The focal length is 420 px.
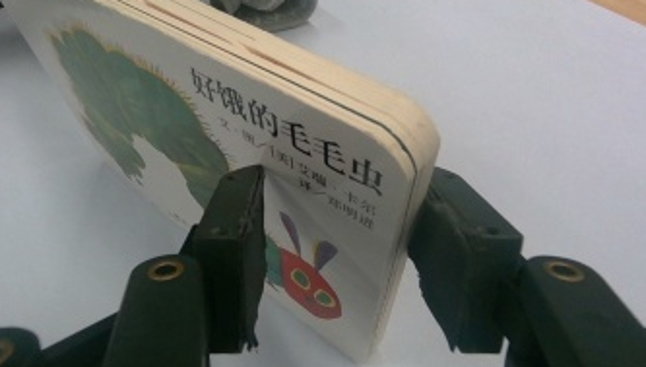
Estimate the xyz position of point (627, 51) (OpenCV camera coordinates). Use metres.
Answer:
(0.199, -0.087, 0.285)

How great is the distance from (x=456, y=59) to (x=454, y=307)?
24.0 centimetres

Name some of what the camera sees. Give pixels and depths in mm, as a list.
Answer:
- board book (210, 127): 96 mm

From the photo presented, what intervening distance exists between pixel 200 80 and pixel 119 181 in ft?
0.56

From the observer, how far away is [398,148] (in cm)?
6.7

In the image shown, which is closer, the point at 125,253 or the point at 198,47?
the point at 198,47

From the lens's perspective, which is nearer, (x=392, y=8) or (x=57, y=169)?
(x=57, y=169)

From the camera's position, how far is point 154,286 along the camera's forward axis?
64mm

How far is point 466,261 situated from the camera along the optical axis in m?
0.07

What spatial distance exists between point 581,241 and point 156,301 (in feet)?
0.66

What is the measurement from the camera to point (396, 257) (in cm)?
9.0

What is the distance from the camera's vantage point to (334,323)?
0.15 metres

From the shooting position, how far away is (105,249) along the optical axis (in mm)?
203

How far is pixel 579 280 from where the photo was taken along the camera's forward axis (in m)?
0.07

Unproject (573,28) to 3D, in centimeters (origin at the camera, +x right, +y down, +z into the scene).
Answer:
(17.5, -10.9, 30.3)

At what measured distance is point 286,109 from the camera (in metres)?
0.07

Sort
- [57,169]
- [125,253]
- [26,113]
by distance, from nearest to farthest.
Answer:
[125,253]
[57,169]
[26,113]

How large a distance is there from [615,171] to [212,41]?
0.23 metres
